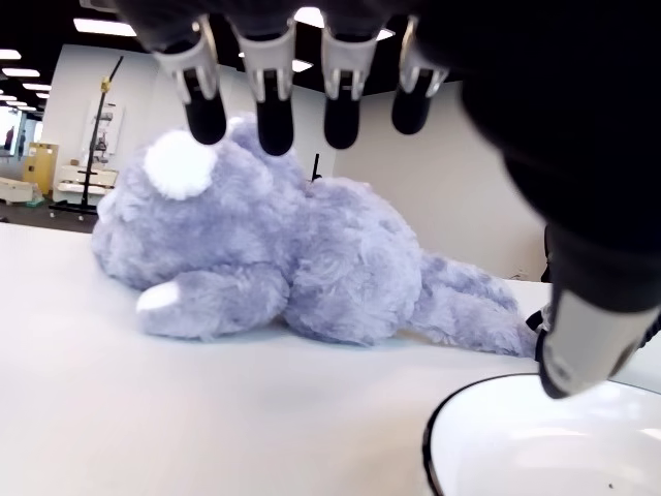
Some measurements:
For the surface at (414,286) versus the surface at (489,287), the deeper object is the surface at (489,287).
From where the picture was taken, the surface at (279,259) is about 17.0 cm away.
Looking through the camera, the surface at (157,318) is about 14.3 cm away.
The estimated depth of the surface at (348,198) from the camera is 18.3 cm.
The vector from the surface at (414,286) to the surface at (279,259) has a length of 6.1 cm.
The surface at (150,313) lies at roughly 14.3 cm from the camera.
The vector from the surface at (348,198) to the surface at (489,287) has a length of 10.6 cm.
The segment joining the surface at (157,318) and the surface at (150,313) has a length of 0.3 cm.
